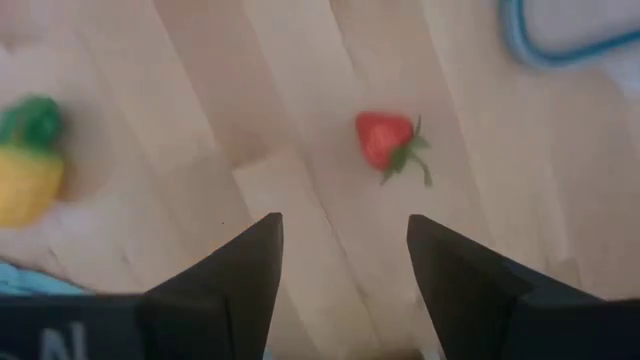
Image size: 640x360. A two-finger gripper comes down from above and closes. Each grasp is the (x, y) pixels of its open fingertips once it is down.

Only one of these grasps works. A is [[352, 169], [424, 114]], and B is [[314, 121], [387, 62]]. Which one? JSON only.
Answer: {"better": "A", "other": "misses"}

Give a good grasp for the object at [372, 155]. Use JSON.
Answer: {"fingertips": [[353, 172], [415, 103]]}

